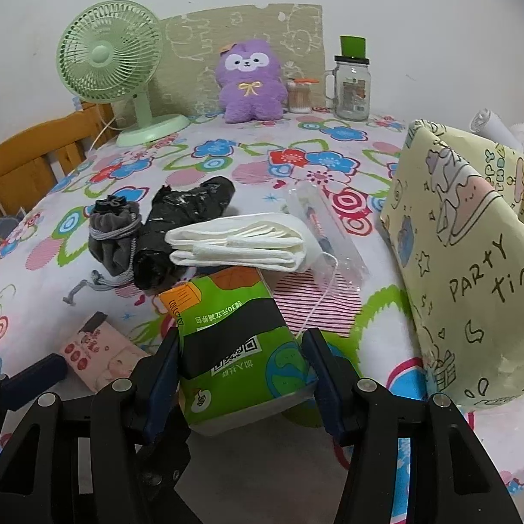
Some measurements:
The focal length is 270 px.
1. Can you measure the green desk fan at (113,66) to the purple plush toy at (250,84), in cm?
26.5 cm.
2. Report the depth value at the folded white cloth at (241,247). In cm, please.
12.8 cm.
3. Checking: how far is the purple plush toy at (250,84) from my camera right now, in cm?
43.2 cm.
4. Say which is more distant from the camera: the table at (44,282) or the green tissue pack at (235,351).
The table.
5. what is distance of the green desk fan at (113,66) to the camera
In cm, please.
32.0 cm.
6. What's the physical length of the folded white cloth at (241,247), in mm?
80 mm.
